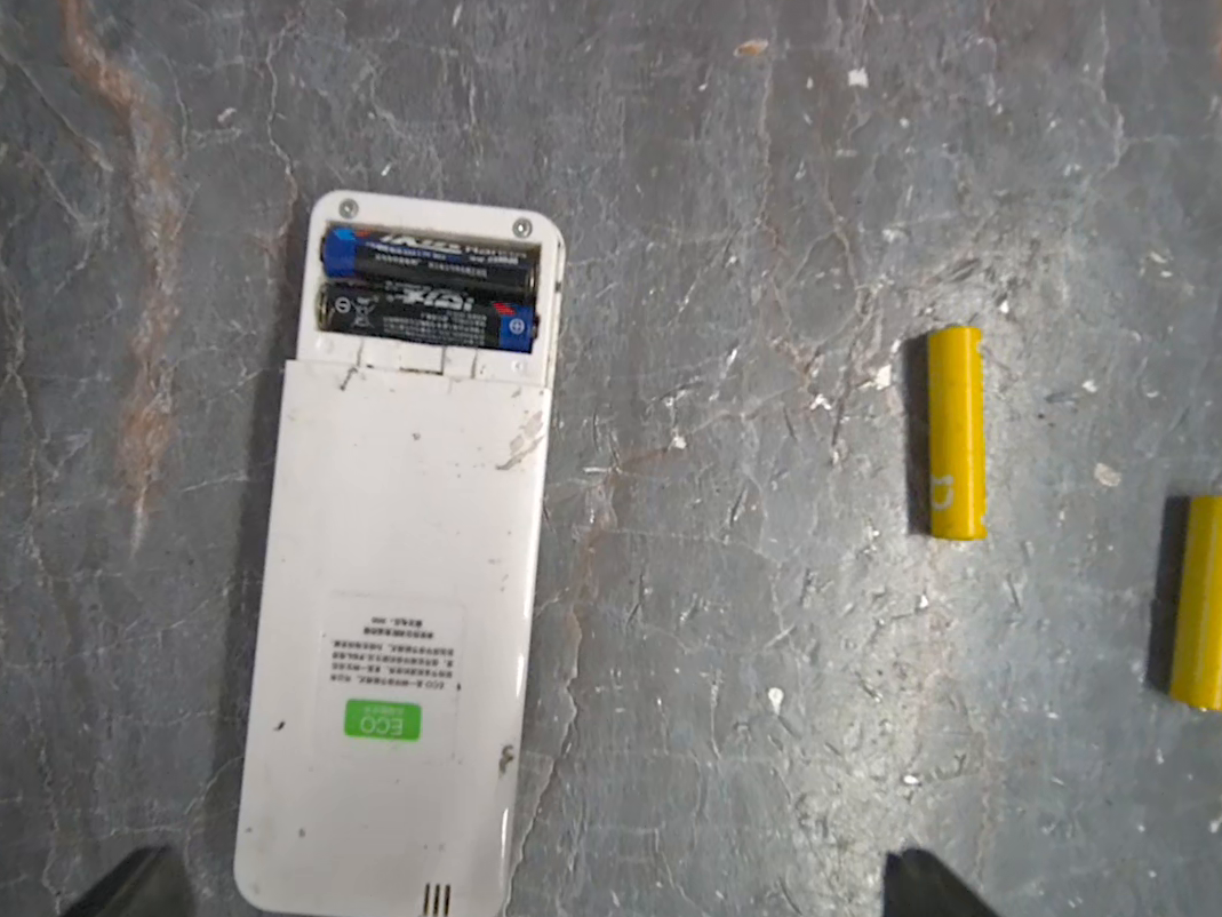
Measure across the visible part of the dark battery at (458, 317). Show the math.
Physical size ≈ 4.5 cm
Edge pixels: (319, 301), (535, 327)
Size in the image = √((535 − 319)² + (327 − 301)²) = 218 px
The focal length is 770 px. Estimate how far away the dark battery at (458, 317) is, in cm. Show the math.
Distance = focal length × physical size / size in the image = 770 × 4.5 / 218 = 15.9 cm
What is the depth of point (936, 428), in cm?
16.7
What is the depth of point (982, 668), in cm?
17.2
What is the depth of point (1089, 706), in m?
0.172
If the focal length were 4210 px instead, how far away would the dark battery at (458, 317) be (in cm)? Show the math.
Distance = focal length × physical size / size in the image = 4210 × 4.5 / 218 = 86.9 cm
